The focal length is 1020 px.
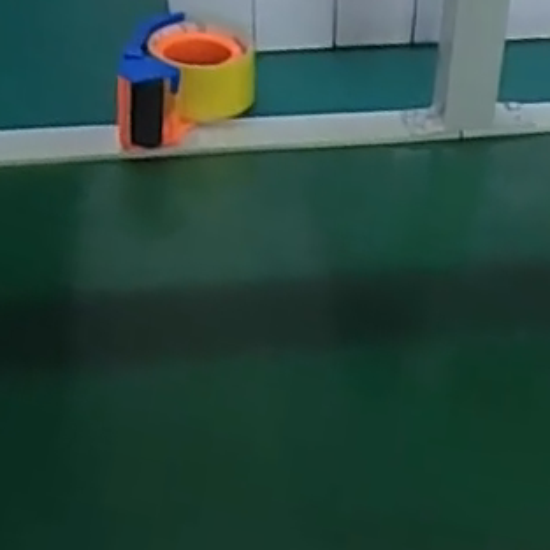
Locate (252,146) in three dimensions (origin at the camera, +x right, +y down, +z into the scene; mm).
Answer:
(-18, -103, 820)

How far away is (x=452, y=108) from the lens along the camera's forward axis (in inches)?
30.29

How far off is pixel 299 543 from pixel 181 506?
0.242ft

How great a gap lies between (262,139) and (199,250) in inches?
6.41

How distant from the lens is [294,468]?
20.85 inches

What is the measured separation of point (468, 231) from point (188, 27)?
277 mm

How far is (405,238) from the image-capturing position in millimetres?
805

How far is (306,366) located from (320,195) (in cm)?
26.9

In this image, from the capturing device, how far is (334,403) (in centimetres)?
54.1

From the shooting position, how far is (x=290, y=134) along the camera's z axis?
811mm

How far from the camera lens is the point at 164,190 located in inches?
31.83

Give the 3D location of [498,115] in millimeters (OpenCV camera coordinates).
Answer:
(175, -125, 791)

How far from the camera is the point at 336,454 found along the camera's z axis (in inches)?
20.90

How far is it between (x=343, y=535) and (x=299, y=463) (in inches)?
1.70

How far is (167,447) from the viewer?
0.568 meters

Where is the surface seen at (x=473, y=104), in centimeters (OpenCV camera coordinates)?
(15.1, -12.9, 76.5)

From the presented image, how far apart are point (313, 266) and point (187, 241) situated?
4.30 inches

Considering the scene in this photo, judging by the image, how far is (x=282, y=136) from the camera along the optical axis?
81.2cm
